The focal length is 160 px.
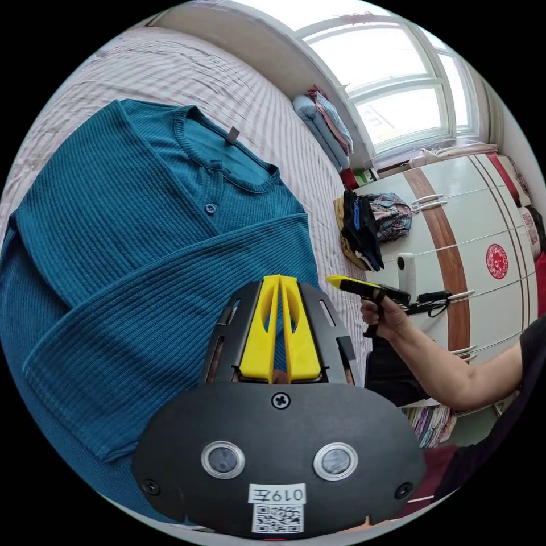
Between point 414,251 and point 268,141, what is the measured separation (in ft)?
5.385

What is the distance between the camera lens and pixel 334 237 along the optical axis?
615 millimetres

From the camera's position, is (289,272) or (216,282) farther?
(289,272)

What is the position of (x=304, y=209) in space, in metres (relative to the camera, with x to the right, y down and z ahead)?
(0.084, -0.203, 0.459)

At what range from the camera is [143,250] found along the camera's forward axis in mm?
131

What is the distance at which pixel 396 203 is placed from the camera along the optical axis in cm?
128.6

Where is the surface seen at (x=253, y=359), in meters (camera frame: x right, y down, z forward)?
(-0.010, 0.037, 0.067)

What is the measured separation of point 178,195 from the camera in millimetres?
166

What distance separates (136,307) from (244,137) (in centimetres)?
42.2

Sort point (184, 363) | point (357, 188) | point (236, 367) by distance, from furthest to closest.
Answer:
point (357, 188)
point (184, 363)
point (236, 367)

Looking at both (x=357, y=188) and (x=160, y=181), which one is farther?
(x=357, y=188)

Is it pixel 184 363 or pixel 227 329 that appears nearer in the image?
pixel 227 329

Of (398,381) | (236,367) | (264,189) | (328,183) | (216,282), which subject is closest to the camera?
(236,367)

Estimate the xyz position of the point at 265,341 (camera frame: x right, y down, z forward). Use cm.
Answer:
(-0.6, 3.2, 7.5)

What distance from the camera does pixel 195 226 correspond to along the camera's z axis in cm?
18.4

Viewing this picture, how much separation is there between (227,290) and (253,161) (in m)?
0.294

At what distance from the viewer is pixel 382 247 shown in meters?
1.468

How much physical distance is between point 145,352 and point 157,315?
4.0 cm

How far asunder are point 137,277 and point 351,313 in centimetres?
64.8

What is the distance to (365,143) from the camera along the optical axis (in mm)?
1333

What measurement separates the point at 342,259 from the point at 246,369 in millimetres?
649

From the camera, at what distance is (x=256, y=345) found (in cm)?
7.3

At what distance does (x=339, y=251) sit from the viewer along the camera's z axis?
0.642 meters
